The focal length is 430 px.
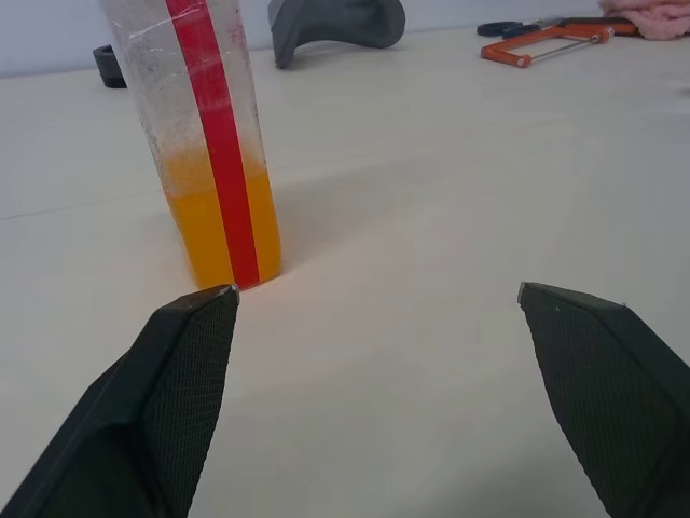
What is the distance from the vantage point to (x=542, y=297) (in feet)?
0.300

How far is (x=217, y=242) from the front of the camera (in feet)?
0.632

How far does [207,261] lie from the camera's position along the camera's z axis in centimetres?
19.6

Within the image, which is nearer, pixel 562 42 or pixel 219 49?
pixel 219 49

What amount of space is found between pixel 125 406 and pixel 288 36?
51.4 centimetres

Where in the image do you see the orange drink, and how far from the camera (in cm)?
(221,221), 18.9 cm

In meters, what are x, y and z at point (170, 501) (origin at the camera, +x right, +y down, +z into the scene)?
(-0.027, 0.037, 0.065)

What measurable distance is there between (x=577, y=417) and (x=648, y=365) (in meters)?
0.020

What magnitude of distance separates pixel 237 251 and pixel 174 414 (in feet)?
0.452

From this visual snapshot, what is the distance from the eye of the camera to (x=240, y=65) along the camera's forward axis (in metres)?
0.161

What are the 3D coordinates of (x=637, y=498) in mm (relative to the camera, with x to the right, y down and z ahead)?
(44, 35, 64)

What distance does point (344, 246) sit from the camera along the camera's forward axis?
239mm

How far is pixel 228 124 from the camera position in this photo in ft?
0.557

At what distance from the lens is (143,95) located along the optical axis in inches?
6.24

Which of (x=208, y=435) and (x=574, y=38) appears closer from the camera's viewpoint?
(x=208, y=435)

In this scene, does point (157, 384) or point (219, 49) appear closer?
point (157, 384)

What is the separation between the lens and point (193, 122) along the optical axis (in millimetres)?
165
